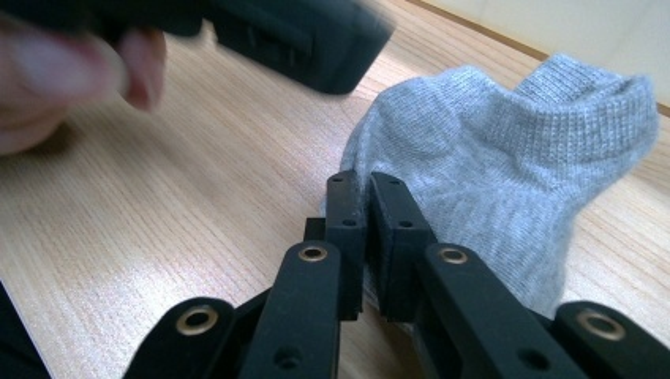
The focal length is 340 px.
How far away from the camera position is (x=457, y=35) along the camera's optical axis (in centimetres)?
17.2

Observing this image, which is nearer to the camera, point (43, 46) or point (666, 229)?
point (43, 46)

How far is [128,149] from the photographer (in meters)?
0.143

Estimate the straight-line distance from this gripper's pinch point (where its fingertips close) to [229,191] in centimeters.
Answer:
5.2

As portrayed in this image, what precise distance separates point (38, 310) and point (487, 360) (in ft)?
0.439

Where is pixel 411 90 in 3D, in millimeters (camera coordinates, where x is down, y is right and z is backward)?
(-27, 21, -94)

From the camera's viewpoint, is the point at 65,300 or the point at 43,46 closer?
the point at 43,46

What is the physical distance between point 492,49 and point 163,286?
17.4 cm

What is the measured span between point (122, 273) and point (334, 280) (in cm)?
9.1

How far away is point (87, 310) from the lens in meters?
0.110

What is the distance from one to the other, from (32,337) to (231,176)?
0.080 metres

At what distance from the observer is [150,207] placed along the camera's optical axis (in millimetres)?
128

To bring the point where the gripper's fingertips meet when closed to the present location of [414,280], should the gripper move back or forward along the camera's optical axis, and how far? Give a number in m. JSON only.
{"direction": "back", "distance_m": 0.039}

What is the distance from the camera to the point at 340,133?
14.3cm

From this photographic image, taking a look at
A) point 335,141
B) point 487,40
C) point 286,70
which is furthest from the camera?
point 487,40

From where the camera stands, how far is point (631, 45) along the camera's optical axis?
0.426 feet

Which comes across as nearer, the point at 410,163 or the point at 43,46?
the point at 43,46

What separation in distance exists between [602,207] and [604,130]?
63 mm

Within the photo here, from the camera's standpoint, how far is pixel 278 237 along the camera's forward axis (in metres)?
0.120

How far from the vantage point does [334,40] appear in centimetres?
8.5

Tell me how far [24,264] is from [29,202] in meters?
0.026

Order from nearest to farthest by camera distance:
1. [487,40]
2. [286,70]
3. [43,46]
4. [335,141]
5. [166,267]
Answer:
[43,46], [286,70], [166,267], [335,141], [487,40]

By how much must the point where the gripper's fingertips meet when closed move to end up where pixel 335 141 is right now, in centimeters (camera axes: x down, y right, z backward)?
(-2.8, -0.8, -2.9)

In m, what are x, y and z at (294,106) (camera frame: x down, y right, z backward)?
(-0.037, -0.017, -0.152)

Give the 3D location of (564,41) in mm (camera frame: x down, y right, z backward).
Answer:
(-63, 99, -145)

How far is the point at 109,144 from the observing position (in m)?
0.145

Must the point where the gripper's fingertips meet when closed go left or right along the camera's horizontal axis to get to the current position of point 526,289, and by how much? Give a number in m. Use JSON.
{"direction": "right", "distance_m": 0.033}
